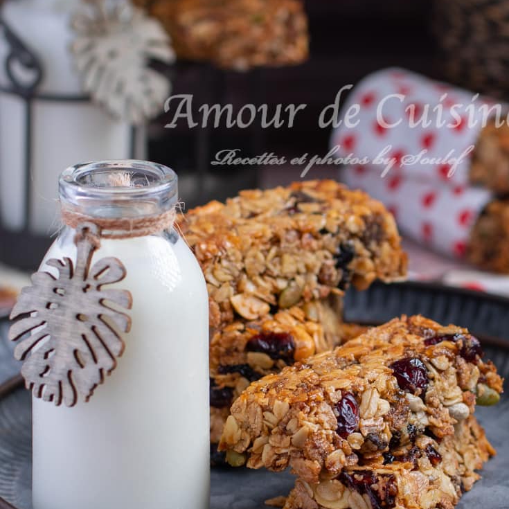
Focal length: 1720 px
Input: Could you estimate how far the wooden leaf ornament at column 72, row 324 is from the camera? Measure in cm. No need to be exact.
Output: 58 centimetres
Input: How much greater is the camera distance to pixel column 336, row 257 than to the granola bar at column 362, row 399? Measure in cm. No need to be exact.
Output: 9 centimetres
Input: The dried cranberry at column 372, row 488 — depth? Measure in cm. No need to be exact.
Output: 59 centimetres
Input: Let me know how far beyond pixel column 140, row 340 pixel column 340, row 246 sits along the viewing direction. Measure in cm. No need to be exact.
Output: 12 centimetres
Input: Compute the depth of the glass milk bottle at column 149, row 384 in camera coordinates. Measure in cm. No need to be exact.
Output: 58 centimetres
